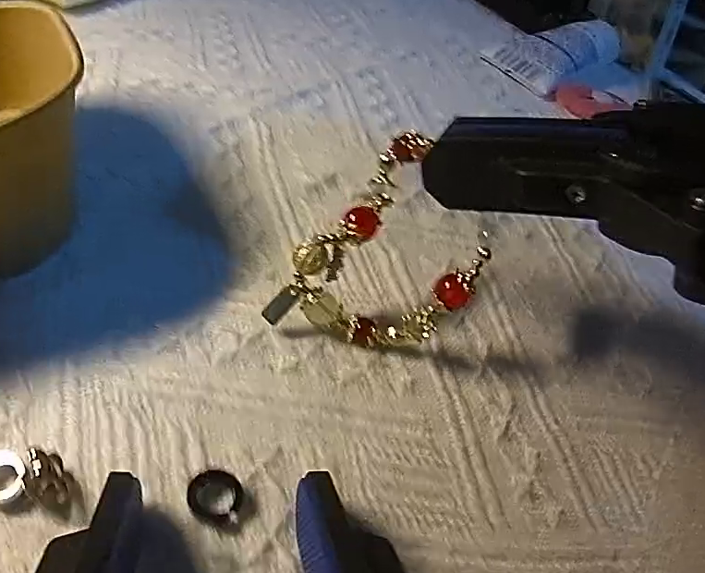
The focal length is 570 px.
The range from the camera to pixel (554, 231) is 22 centimeters.
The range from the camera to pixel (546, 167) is 12 centimeters.
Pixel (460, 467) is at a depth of 14 centimeters.
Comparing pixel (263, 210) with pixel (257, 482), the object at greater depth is pixel (263, 210).
